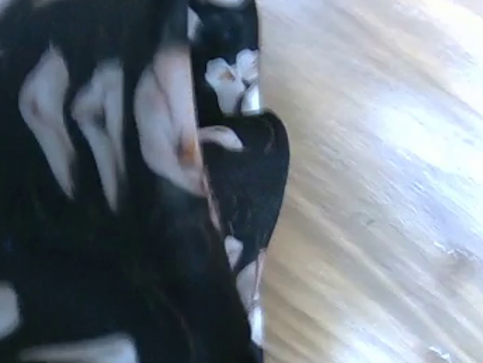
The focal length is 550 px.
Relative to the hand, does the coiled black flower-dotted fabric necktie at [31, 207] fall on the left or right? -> Left.
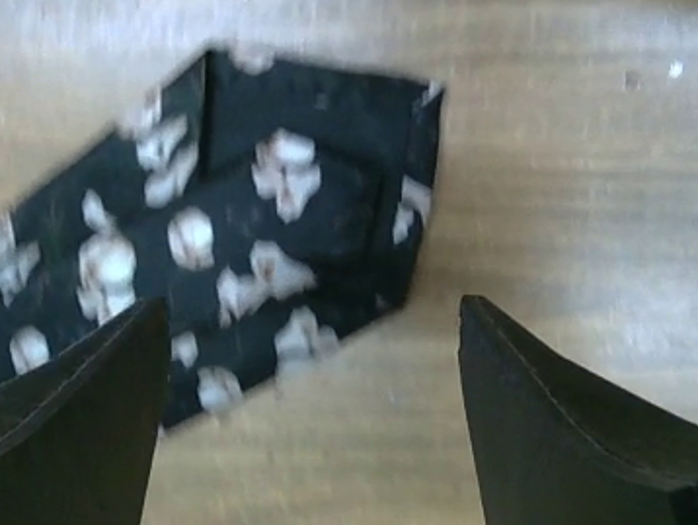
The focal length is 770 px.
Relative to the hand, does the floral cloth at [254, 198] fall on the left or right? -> Left.
